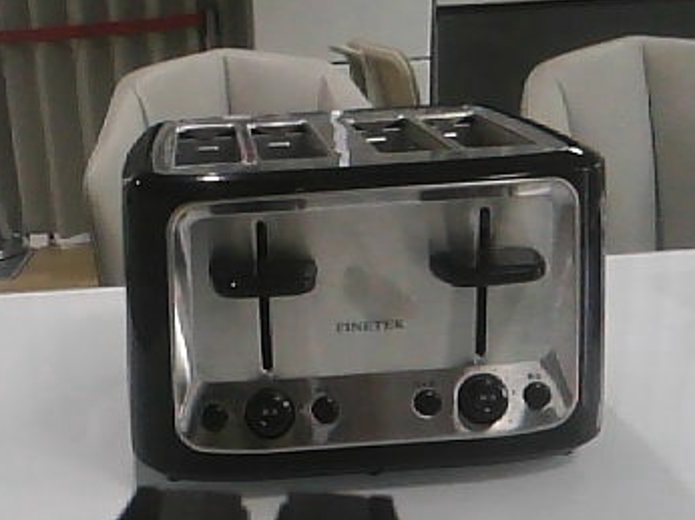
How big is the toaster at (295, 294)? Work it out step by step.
Physical size ≈ 24.8 cm
Endpoints: (128, 301), (601, 283)
Size in the image = √((601 − 128)² + (301 − 283)²) = 473 px
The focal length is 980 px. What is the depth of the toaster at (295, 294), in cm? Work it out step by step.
Depth = focal length × physical size ÷ size in the image = 980 × 24.8 ÷ 473 = 51.4 cm
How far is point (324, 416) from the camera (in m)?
0.529
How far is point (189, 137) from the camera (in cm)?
62.9
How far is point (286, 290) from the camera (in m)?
0.493
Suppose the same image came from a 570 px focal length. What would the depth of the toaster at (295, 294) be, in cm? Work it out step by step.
Depth = focal length × physical size ÷ size in the image = 570 × 24.8 ÷ 473 = 29.9 cm
